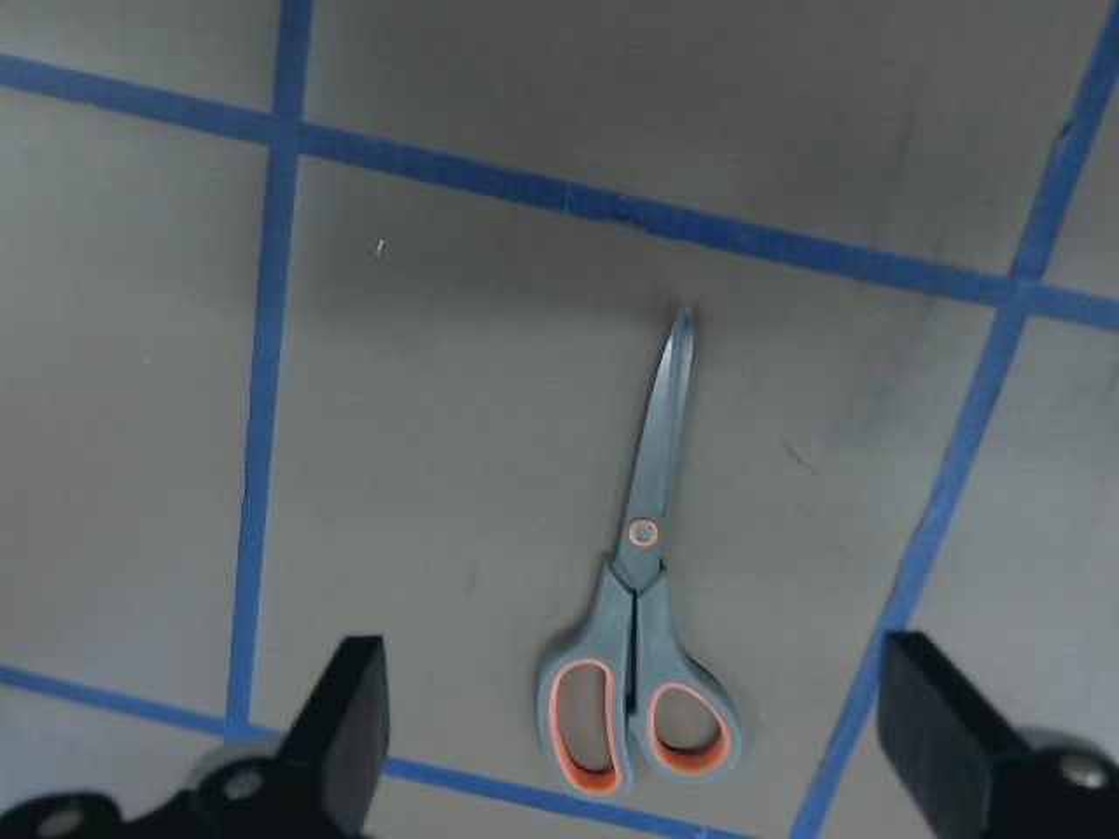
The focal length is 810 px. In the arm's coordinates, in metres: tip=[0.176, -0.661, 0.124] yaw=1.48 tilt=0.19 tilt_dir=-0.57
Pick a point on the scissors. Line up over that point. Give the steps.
Scissors: at (626, 637)
Spot straight below the gripper: (632, 486)
Error right in the image ≈ -0.002 m
Error up in the image ≈ -0.060 m
Image right, in the arm's axes = (cos(yaw), sin(yaw)) = (cos(1.48), sin(1.48)) = (0.091, 0.996)
Image up, in the arm's axes = (-sin(yaw), cos(yaw)) = (-0.996, 0.091)
Move = error right * image right + error up * image up = -0.002 * (0.091, 0.996) + (-0.060) * (-0.996, 0.091) = (0.060, -0.007) m
Goal = tip + move = (0.176, -0.661) + (0.060, -0.007) = (0.236, -0.668) m
Length of the move = sqrt(0.060^2 + (-0.007)^2) = 0.060 m
Lined up before moving (within 0.02 m)? 0.060 >= 0.02, so no
